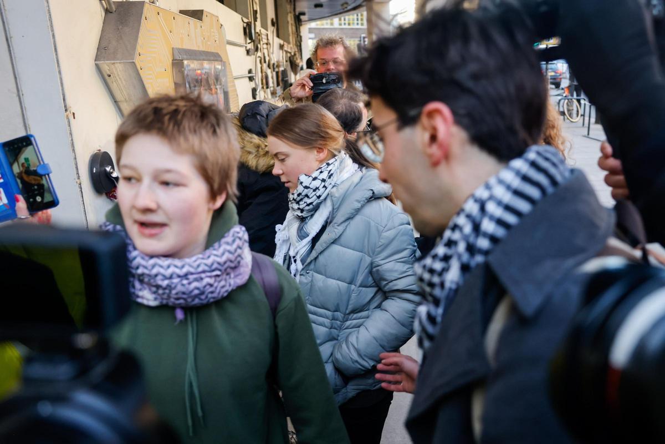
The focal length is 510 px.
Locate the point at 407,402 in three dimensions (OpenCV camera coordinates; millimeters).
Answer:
(496, 1196, 3406)

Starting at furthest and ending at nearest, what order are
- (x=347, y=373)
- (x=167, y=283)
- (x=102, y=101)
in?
(x=102, y=101)
(x=347, y=373)
(x=167, y=283)

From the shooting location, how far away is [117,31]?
2.64 m

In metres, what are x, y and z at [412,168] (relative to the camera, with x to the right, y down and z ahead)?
(0.16, -0.11, 1.04)

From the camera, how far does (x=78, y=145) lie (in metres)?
2.42

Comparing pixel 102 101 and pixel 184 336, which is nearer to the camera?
pixel 184 336

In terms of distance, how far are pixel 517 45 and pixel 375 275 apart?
1282 mm

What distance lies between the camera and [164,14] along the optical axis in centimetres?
306

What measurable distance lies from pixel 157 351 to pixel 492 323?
35.5 inches

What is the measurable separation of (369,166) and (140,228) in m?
1.42

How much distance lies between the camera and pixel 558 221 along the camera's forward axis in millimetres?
844

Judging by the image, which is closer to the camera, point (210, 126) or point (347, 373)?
point (210, 126)

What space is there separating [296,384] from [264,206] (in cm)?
169

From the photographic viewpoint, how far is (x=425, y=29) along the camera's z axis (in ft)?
3.28

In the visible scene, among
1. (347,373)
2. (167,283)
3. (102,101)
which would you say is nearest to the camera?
(167,283)

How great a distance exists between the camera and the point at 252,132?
3.26m

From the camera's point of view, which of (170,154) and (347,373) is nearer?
(170,154)

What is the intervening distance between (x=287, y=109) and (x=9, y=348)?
1.61 metres

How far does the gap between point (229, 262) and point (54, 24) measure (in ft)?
5.19

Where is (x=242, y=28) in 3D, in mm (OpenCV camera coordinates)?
(-1507, -3241, 8570)

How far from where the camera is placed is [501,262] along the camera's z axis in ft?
2.73

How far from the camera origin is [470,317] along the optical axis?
841 mm

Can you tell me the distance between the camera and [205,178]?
1385 millimetres
